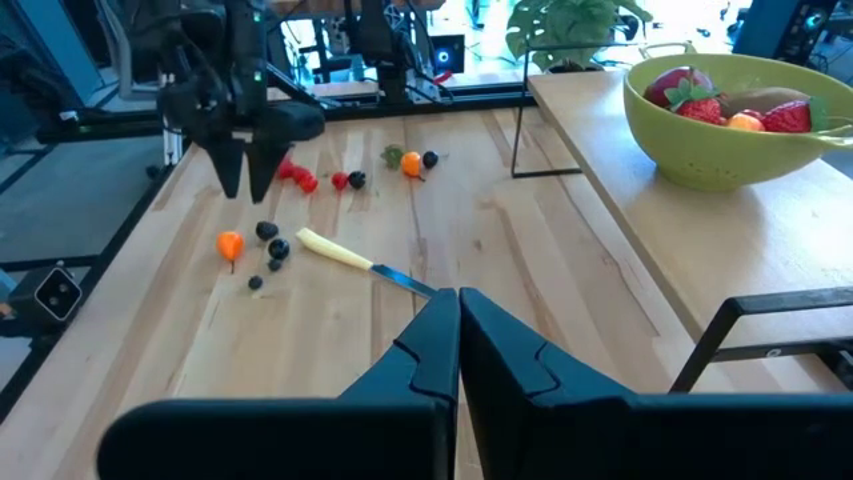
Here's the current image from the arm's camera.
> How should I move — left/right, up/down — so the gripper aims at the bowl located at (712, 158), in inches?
Right: 7.1 inches, then up: 0.2 inches
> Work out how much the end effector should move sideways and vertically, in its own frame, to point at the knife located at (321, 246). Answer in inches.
Left: 5.2 inches, then down: 5.2 inches
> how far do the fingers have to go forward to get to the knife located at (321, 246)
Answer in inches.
About 14.9 inches
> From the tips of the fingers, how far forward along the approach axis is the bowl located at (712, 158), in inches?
About 7.5 inches
